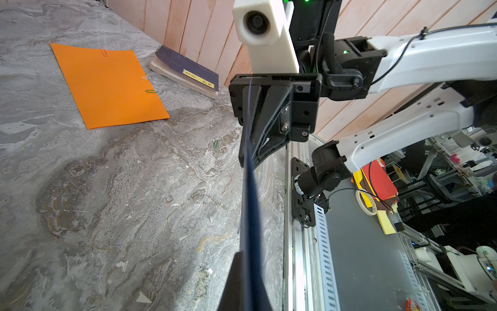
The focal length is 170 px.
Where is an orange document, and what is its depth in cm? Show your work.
Location: (102, 73)
Edges: (73, 96), (141, 66)
Size in the image = √((141 - 73)² + (96 - 66)²) = 74 px
Actual size ≈ 16.2 cm
Depth = focal length · actual size / size in the image = 170 · 16.2 / 74 = 37.2 cm
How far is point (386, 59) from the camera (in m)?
0.225
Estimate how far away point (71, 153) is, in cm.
26.7
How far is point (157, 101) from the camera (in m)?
0.400
